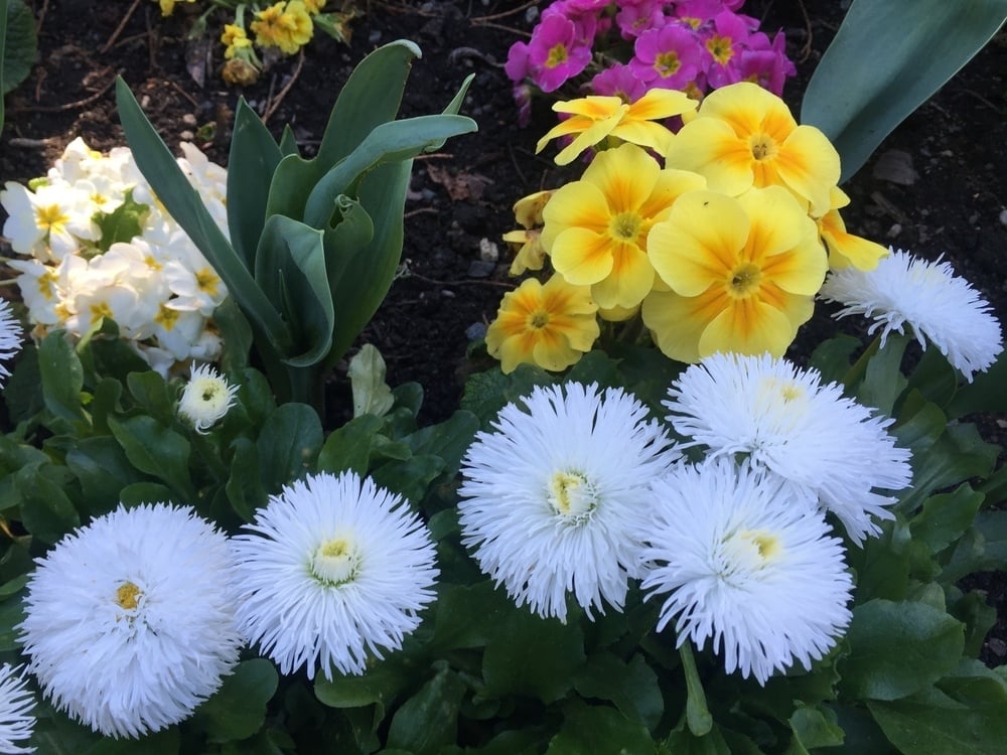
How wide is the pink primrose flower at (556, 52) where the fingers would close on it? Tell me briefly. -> My estimate is 2.9 cm.
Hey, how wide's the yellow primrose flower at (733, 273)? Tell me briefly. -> Somewhere near 4.8 cm.
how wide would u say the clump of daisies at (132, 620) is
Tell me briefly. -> Maybe 5.3 cm.
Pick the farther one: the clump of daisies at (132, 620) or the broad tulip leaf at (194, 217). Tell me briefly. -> The broad tulip leaf is deeper.
